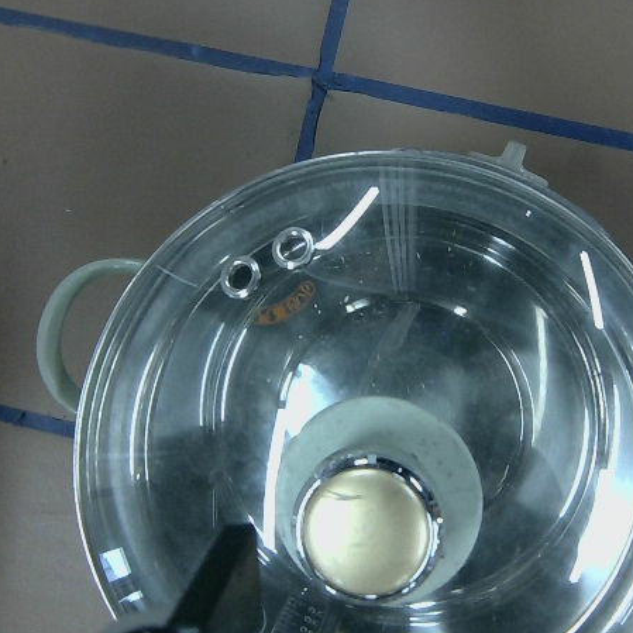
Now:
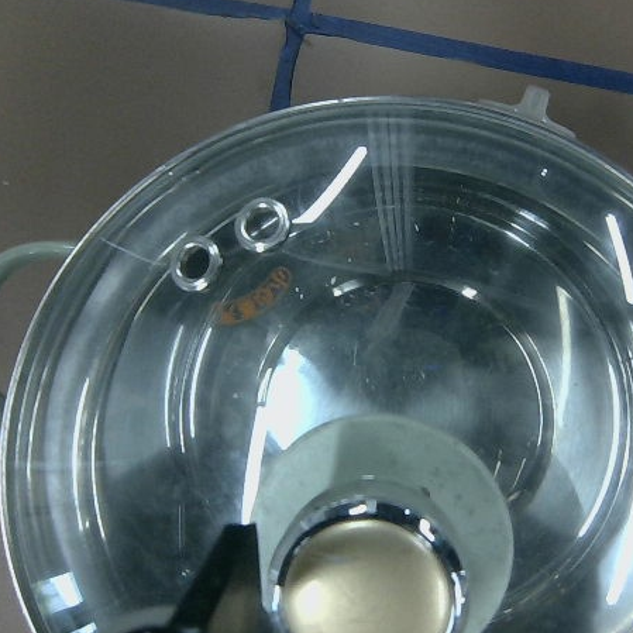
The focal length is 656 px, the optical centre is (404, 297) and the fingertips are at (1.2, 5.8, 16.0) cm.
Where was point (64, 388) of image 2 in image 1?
[127, 377]
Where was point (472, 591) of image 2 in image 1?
[448, 537]
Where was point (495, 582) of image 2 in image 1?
[467, 530]
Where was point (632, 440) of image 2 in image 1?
[599, 445]
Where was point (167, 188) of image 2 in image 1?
[218, 217]
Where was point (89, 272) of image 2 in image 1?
[153, 283]
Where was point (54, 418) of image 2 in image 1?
[118, 402]
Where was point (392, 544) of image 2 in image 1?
[387, 487]
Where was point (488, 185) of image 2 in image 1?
[474, 221]
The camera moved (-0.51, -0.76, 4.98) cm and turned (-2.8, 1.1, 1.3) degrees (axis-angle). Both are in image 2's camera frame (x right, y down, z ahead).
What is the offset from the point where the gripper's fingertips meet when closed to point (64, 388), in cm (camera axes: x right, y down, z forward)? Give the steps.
Same point in image 1: (127, 377)
Lens distortion: small
With the camera's turn undone = (127, 377) rotated by (2.8, -1.1, -1.3) degrees = (115, 352)
Shift in x = 115 − 64 = 51 px
Pixels from centre = 115 − 404 = -289 px
Depth = (focal length × move right − pixels from centre × move ahead) ÷ shift = (656 × (-0.51) − (-289) × 4.98) ÷ 51 = (-334.56 − (-1439.22)) ÷ 51 = 1104.66 ÷ 51 = 21.7 cm
Right of the camera = (x − centre x) × depth ÷ focal length = (64 − 404) × 21.7 ÷ 656 = -11.2 cm
Down from the camera = (y − centre y) × depth ÷ focal length = (388 − 297) × 21.7 ÷ 656 = 3.0 cm
From the fingertips = (right, down, depth) − fingertips = (-11.2, 3.0, 21.7) − (1.2, 5.8, 16.0) = (-12.4, -2.8, 5.7) cm
Between the fingers? no
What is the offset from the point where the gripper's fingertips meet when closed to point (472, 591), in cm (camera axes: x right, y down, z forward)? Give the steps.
Same point in image 1: (448, 537)
Lens distortion: small
With the camera's turn undone = (448, 537) rotated by (2.8, -1.1, -1.3) degrees = (440, 500)
Shift in y = 500 − 591 = -91 px
Pixels from centre = 500 − 297 = 203 px
Depth = (focal length × move down − pixels from centre × move ahead) ÷ shift = (656 × (-0.76) − 203 × 4.98) ÷ (-91) = (-498.56 − 1010.94) ÷ (-91) = -1509.5 ÷ (-91) = 16.6 cm
Right of the camera = (x − centre x) × depth ÷ focal length = (472 − 404) × 16.6 ÷ 656 = 1.7 cm
Down from the camera = (y − centre y) × depth ÷ focal length = (591 − 297) × 16.6 ÷ 656 = 7.4 cm
From the fingertips = (right, down, depth) − fingertips = (1.7, 7.4, 16.6) − (1.2, 5.8, 16.0) = (0.5, 1.6, 0.6) cm
Between the fingers? maybe
